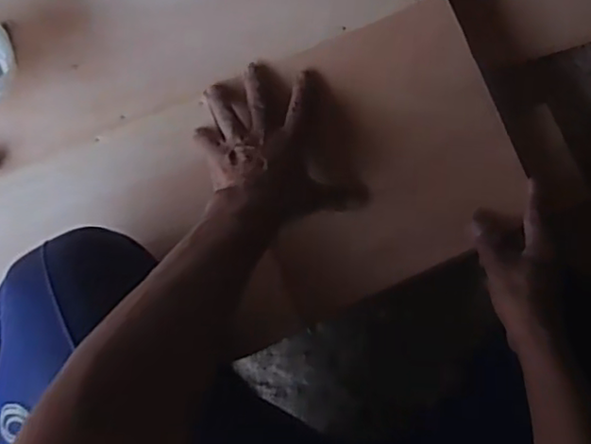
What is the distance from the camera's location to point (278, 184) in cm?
53.7

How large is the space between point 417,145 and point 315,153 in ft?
0.346

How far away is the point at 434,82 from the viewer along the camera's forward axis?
1.975 ft

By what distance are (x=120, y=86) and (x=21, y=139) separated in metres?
0.106

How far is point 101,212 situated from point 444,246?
34.0 cm

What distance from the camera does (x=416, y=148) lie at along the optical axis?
601 millimetres

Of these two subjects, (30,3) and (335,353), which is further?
(335,353)

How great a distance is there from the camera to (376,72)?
2.009 feet

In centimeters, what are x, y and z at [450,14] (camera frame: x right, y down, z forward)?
(16.4, -21.9, 60.3)

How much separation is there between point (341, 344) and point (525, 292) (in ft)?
0.837

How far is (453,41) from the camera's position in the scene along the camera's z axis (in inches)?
23.71

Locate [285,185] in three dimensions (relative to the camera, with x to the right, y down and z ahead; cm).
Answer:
(-0.5, -3.4, 54.5)

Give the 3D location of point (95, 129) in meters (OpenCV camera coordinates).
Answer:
(-0.193, -0.096, 0.639)

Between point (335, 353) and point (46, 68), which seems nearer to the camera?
point (46, 68)

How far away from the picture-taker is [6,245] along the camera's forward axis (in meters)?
0.644

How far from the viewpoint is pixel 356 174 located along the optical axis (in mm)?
606

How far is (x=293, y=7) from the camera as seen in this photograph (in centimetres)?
62.5

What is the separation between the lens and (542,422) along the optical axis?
19.21 inches

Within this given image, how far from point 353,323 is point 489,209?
0.221 meters

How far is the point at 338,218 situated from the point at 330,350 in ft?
0.614

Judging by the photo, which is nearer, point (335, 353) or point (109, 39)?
point (109, 39)
